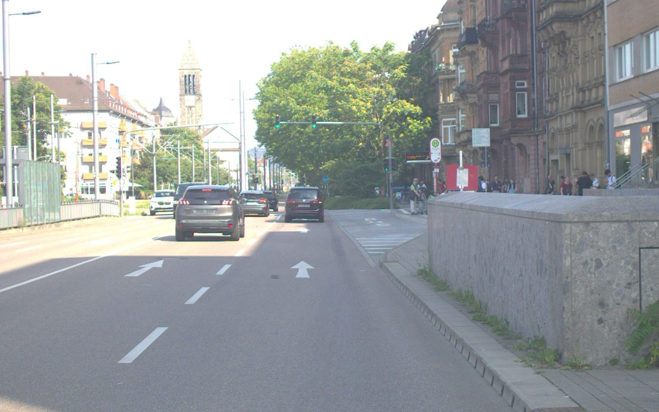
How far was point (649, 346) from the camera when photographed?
989cm

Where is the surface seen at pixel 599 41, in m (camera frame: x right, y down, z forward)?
(12.47, -7.54, 59.57)

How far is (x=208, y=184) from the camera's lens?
3710 cm

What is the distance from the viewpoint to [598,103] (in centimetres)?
5892

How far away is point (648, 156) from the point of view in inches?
2015

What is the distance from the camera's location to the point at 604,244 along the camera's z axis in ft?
32.9

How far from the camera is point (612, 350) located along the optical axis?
32.9 ft

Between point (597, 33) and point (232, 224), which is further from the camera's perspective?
point (597, 33)

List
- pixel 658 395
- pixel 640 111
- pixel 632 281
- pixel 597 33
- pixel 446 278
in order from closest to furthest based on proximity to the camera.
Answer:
1. pixel 658 395
2. pixel 632 281
3. pixel 446 278
4. pixel 640 111
5. pixel 597 33

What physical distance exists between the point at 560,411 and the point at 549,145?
64.9 m

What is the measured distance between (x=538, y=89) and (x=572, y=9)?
43.3ft

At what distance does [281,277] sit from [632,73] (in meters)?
35.6

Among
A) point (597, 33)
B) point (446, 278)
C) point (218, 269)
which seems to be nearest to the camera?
point (446, 278)

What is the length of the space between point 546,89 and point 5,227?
36089 millimetres

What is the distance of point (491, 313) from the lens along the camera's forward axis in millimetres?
14447

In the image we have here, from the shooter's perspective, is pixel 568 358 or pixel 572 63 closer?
pixel 568 358

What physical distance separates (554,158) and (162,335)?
59971 millimetres

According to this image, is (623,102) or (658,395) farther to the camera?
(623,102)

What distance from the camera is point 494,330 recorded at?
42.8ft

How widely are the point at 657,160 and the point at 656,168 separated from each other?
0.34 meters

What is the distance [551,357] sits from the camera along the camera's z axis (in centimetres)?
1077

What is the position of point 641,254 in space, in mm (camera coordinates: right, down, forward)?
(2431, 375, 10032)

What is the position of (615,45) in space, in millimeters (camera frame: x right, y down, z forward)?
(12557, -6986, 56397)
